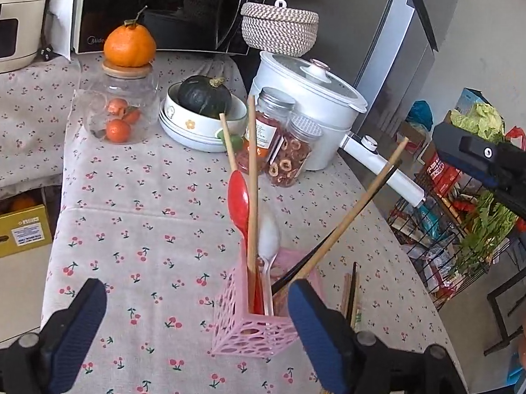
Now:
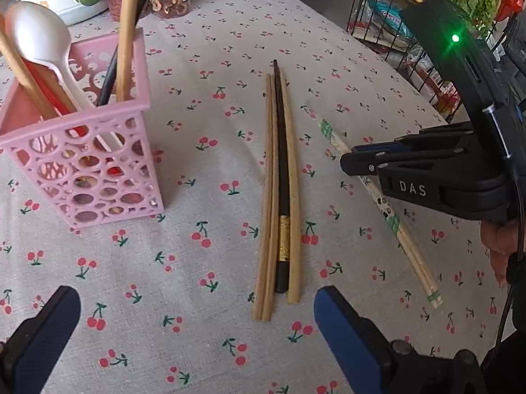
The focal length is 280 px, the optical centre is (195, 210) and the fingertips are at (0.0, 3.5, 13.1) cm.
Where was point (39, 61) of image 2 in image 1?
[262, 257]
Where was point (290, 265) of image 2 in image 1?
out of view
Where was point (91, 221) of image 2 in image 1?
[227, 352]
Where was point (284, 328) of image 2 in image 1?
out of view
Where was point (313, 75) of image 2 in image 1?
[364, 274]
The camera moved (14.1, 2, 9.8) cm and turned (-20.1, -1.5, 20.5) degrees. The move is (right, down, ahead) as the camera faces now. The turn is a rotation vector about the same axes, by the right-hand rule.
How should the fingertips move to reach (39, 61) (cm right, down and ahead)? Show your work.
Match in image 1: (262, 257)
Lens distortion: too large to triangulate
Estimated depth: about 11.6 cm
Right of the camera: about -8.3 cm
Down from the camera: about -7.9 cm
Offset = (right, down, depth) - fingertips = (-8.3, -7.9, 11.6) - (0.0, 3.5, 13.1) = (-8.3, -11.4, -1.5) cm
Between the fingers? no
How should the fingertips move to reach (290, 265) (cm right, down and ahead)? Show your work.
Match in image 1: out of view, so can't triangulate
Estimated depth: about 16.7 cm
Right of the camera: about 5.9 cm
Down from the camera: about 3.5 cm
Offset = (right, down, depth) - fingertips = (5.9, 3.5, 16.7) - (0.0, 3.5, 13.1) = (5.9, 0.0, 3.6) cm
Between the fingers? no
